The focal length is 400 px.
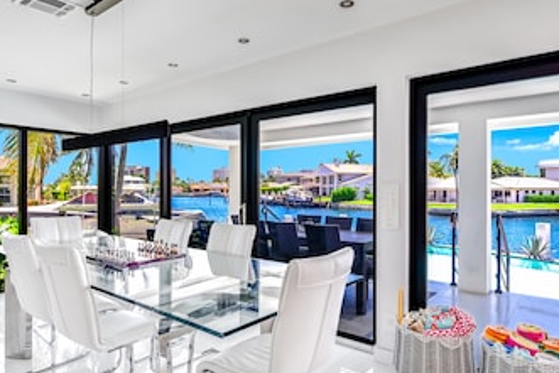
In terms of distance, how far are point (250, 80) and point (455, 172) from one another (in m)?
2.52

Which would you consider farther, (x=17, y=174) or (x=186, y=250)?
(x=17, y=174)

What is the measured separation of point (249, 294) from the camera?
225 cm

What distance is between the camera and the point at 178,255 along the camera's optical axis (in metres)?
3.22

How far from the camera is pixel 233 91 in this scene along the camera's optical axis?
421 centimetres

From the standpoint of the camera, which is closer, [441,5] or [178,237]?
[441,5]

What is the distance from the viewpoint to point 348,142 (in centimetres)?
381

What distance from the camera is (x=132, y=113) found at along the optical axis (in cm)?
554

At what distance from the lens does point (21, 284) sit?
8.52 feet

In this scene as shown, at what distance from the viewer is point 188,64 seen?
415 centimetres

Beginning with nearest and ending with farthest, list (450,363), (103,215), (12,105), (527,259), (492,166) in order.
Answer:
(450,363) → (527,259) → (492,166) → (12,105) → (103,215)

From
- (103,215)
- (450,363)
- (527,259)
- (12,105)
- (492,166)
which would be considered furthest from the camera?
(103,215)

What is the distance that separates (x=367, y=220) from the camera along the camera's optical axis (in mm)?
4558

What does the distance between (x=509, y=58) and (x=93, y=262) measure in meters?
3.25

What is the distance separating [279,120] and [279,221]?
1077 millimetres

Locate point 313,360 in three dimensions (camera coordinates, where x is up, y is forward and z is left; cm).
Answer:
(-84, 192, -17)

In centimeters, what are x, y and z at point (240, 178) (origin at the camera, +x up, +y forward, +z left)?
(9, 420, 40)

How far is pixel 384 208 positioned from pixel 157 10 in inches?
89.0

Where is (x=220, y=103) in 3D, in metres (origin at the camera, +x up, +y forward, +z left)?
(0.90, 4.34, 0.63)

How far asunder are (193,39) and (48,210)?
3562mm

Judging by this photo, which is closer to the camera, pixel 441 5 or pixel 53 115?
pixel 441 5

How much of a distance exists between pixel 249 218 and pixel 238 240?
2.08 feet

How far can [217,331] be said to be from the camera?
171cm
